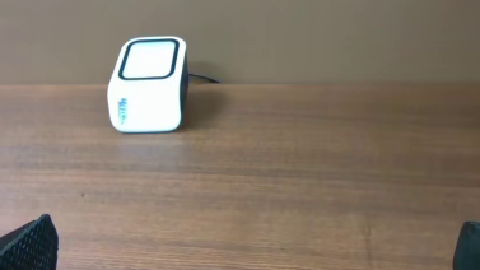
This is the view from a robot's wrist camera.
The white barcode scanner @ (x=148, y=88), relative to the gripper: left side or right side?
left

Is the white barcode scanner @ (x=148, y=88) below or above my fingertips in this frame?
above

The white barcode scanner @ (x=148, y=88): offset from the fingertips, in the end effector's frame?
left: 13.4 centimetres, down: 13.7 centimetres, forward: 38.6 centimetres

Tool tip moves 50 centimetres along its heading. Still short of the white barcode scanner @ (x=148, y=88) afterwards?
no

